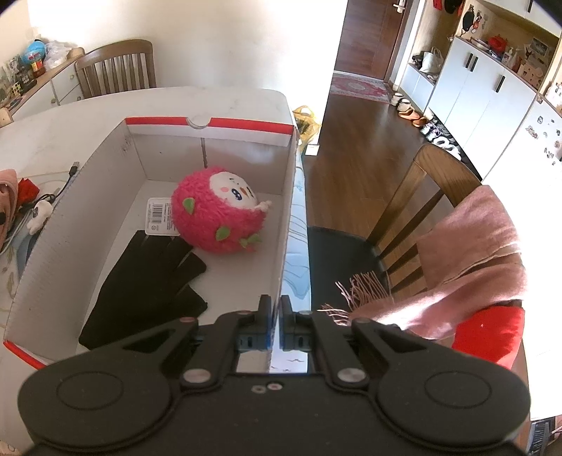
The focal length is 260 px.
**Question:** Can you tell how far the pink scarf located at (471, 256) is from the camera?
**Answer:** 349 mm

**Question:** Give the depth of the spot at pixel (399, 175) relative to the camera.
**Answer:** 1584 mm

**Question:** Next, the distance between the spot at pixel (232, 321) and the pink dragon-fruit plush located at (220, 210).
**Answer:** 152 mm

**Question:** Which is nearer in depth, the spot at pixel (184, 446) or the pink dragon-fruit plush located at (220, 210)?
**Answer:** The spot at pixel (184, 446)

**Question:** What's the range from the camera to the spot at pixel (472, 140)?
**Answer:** 1452 mm

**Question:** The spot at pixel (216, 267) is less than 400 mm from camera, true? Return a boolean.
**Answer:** True

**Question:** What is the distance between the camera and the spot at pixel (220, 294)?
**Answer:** 263 mm

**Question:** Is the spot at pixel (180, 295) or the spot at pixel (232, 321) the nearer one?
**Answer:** The spot at pixel (232, 321)

